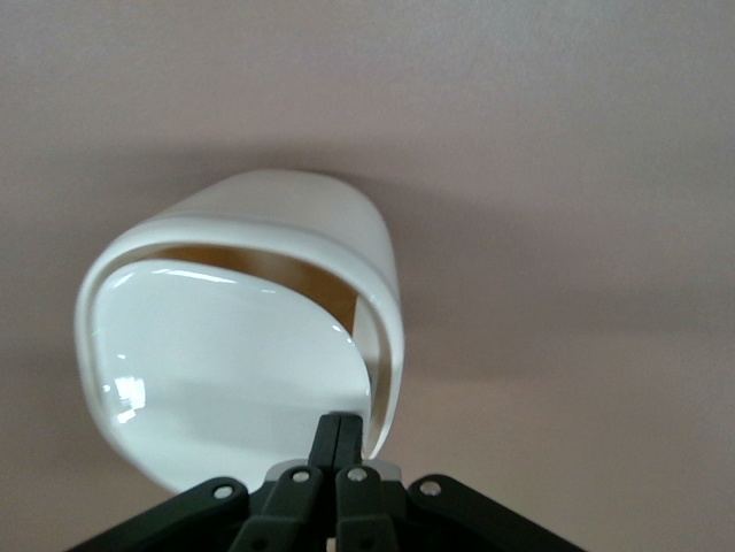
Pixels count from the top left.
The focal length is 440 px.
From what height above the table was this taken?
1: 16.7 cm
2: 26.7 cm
2: 26.7 cm
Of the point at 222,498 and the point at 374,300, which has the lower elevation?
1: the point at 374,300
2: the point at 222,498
1: the point at 374,300
